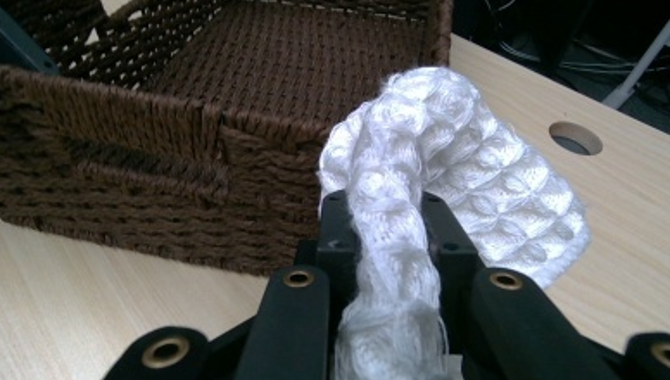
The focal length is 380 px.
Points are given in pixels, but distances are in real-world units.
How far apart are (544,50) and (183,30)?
1.628 m

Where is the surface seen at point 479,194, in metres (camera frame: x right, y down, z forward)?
(0.051, 0.002, 0.131)

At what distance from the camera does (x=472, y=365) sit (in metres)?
0.066

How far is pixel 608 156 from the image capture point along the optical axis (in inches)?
13.32

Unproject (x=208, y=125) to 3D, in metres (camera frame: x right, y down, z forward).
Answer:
(-0.049, -0.025, 0.147)

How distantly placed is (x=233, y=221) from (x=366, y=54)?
0.288 meters

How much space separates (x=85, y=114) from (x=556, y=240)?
0.612 feet

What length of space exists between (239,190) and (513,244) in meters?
0.116

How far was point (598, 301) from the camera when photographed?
23.7 centimetres

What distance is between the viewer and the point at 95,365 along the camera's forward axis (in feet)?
0.638

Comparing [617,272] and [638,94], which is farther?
[638,94]

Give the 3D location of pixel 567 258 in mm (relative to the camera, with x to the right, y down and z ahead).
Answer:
(78, 23, 123)

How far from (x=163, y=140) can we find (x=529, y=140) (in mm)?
314

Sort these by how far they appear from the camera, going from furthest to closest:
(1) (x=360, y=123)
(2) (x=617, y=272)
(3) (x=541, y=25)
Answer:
(3) (x=541, y=25) > (2) (x=617, y=272) > (1) (x=360, y=123)

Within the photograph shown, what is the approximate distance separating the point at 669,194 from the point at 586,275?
0.454 feet

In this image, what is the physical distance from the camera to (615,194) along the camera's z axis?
0.304 meters

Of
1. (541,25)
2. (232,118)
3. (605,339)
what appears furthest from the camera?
(541,25)

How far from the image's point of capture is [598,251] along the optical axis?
264 millimetres

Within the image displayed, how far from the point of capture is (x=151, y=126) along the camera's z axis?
152mm

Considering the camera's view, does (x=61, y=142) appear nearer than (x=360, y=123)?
No

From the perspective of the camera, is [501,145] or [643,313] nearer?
[501,145]

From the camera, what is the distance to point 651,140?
14.18 inches

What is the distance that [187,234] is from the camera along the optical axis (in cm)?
21.2
